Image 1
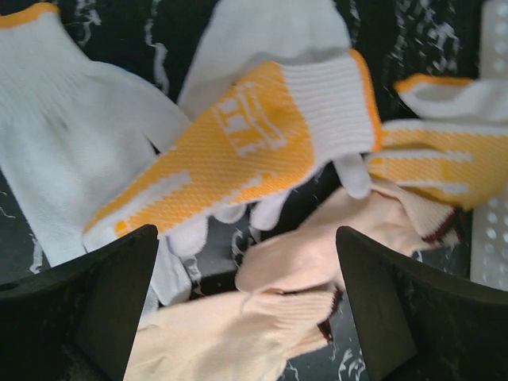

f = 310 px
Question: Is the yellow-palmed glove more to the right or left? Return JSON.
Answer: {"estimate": "right"}

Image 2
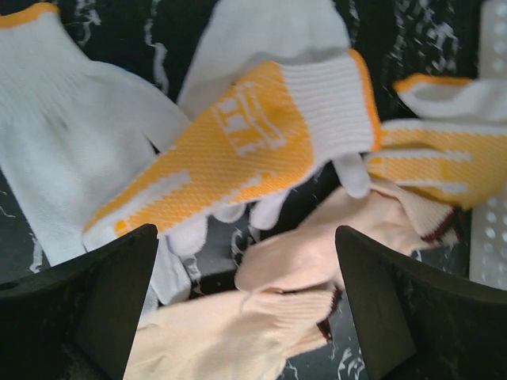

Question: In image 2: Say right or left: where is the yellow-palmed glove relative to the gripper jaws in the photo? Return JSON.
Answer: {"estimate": "right"}

